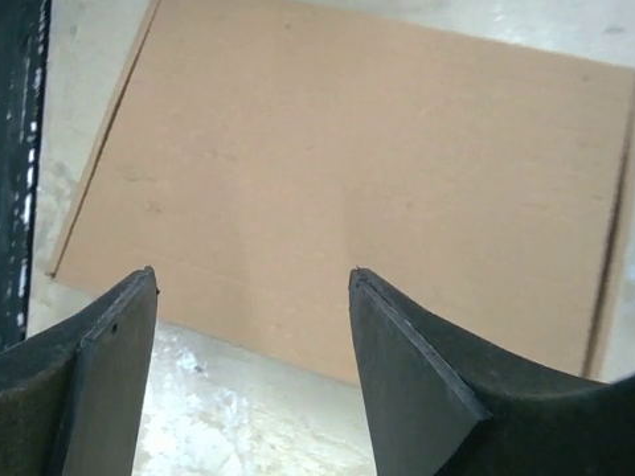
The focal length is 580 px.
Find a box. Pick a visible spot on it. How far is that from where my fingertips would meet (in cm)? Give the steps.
Where the fingertips would meet: pixel (253, 268), depth: about 14.8 cm
Box: pixel (330, 142), depth: about 29.0 cm
Forward = object depth - fingertip depth = 29.0 - 14.8 = 14.2 cm
Right of the fingertips: about 3.7 cm
Down from the fingertips: about -3.8 cm
Distance = sqrt(forward^2 + right^2 + down^2) = sqrt(14.2^2 + 3.7^2 + (-3.8)^2) = 15.2 cm
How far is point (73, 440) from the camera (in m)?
0.08
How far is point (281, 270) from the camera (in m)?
0.28
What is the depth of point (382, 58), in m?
0.30
